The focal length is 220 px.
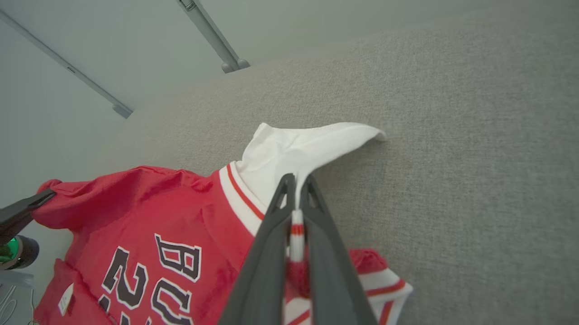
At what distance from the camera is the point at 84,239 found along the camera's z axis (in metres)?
0.282

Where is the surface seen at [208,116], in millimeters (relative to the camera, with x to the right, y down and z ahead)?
(-110, -61, 303)

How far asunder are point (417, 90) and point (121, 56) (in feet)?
3.721

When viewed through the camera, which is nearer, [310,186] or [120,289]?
[310,186]

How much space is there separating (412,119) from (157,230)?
0.792 ft

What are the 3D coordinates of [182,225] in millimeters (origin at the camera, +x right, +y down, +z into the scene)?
(-96, 57, 199)

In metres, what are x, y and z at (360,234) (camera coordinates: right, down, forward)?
(0.042, 0.044, 0.133)

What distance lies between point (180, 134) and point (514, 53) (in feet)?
1.163

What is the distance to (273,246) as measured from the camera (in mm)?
68

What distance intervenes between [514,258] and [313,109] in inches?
6.52

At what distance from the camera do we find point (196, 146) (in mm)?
272

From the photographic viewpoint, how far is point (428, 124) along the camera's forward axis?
0.150 metres

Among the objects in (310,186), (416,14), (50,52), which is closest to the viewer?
(310,186)

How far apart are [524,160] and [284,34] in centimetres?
60.4

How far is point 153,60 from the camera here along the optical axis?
85.9 centimetres

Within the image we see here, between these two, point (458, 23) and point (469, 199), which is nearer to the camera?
point (469, 199)

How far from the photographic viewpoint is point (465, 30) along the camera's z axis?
18.3cm

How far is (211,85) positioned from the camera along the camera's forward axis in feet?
1.202

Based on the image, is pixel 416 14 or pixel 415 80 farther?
pixel 416 14

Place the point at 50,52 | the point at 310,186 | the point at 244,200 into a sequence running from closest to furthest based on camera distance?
the point at 310,186 → the point at 244,200 → the point at 50,52

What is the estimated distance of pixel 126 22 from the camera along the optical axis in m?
0.721

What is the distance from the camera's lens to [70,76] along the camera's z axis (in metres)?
1.084

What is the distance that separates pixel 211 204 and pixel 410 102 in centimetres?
17.8
